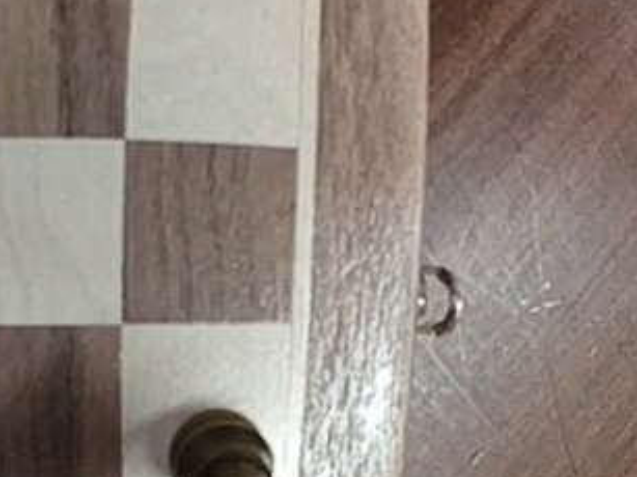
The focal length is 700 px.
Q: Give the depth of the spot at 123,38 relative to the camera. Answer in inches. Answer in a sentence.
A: The camera sees the spot at 123,38 at a depth of 4.3 inches.
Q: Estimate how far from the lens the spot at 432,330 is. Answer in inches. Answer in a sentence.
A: The depth of the spot at 432,330 is 6.3 inches.
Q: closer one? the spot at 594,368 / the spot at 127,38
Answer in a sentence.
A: Of the spot at 127,38 and the spot at 594,368, the one nearer the lens is the spot at 127,38.
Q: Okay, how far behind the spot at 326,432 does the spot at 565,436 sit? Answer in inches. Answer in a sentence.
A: Depth-wise, the spot at 565,436 exceeds the spot at 326,432 by 2.0 inches.
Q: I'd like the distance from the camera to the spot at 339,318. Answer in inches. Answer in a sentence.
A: From the look of it, the spot at 339,318 is 4.9 inches from the camera.
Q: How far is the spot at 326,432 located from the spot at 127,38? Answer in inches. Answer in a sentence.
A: The segment joining the spot at 326,432 and the spot at 127,38 has a length of 3.1 inches.
